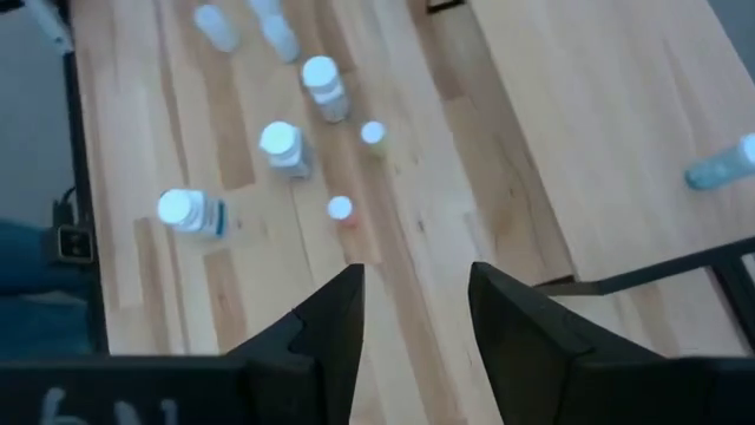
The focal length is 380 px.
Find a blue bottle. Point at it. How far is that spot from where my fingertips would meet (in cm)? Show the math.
Where the fingertips would meet: at (417, 281), depth: about 10.9 cm
Blue bottle: at (721, 165), depth: about 27.9 cm
Forward = object depth - fingertip depth = 27.9 - 10.9 = 17.0 cm
Right of the fingertips: about 24.1 cm
Down from the fingertips: about -5.6 cm
Distance = sqrt(forward^2 + right^2 + down^2) = sqrt(17.0^2 + 24.1^2 + (-5.6)^2) = 30.0 cm
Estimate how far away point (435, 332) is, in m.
0.449
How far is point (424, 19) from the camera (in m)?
0.545
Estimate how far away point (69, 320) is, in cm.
49.1
